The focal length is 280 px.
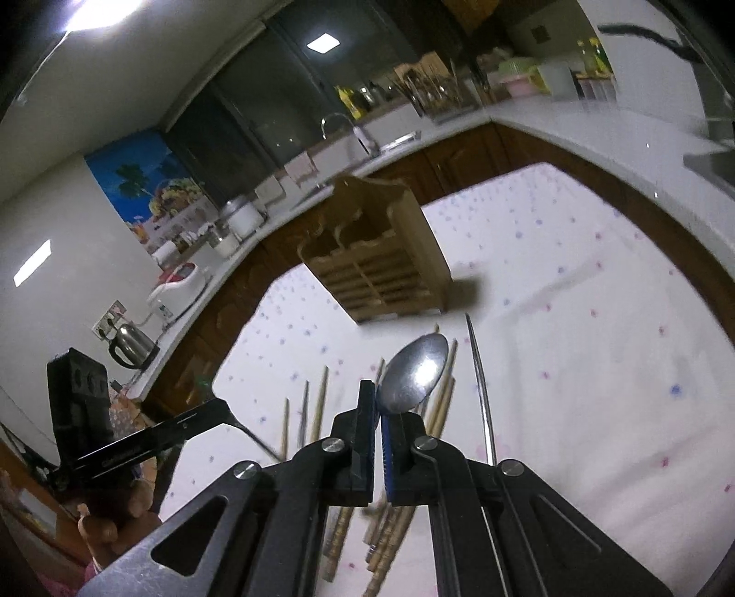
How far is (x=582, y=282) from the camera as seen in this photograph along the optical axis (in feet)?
0.76

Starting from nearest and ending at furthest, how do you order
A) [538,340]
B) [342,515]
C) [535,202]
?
1. [342,515]
2. [538,340]
3. [535,202]

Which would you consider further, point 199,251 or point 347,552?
point 199,251

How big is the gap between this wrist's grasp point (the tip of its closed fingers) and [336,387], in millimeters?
218

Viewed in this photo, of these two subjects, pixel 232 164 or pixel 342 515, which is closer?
pixel 342 515

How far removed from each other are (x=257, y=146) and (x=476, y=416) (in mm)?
2359

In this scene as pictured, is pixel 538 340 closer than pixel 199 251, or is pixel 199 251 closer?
pixel 538 340

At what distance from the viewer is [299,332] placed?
0.48 m

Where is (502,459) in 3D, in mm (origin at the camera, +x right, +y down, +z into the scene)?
(95, 107, 175)

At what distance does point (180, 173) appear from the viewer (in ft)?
5.88

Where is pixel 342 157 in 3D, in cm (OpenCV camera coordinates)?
(-20.4, -104.6, 166.1)

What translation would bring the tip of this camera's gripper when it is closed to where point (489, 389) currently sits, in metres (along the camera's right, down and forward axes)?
(0.099, 0.028, 0.095)

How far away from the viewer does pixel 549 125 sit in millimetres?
481

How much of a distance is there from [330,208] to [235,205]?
1.72 m

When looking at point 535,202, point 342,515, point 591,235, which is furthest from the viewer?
point 535,202

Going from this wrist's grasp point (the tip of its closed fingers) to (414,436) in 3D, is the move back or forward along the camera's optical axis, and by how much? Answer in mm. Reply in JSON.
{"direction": "back", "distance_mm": 41}

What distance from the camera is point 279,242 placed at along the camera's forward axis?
5.078 ft

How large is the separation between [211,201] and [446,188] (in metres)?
2.03

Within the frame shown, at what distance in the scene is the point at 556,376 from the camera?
0.19 metres

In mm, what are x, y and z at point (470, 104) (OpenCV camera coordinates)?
(551, -1196, 1210)

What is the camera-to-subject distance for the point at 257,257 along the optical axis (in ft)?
5.05

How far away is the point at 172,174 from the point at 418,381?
2644 millimetres

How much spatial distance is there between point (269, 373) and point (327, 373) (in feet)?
0.45

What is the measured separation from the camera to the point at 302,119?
1.65 m

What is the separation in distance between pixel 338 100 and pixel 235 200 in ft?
3.29

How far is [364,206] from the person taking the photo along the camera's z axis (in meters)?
0.33

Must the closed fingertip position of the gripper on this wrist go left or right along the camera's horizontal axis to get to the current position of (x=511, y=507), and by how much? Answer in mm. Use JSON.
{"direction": "right", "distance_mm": 33}
